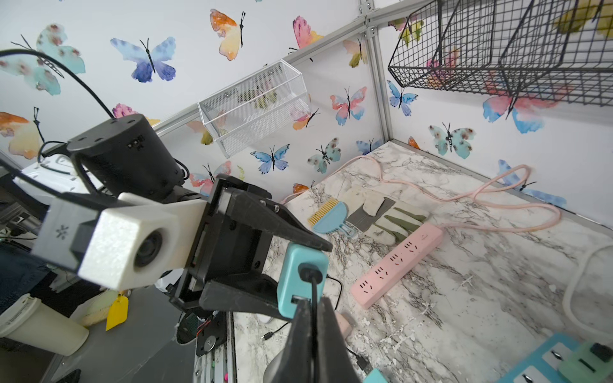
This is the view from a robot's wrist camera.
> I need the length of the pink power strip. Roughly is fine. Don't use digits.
twenty-three centimetres
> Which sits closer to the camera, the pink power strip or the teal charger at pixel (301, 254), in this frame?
the teal charger
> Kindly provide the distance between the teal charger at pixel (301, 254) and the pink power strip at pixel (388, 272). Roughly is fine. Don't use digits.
thirty-seven centimetres
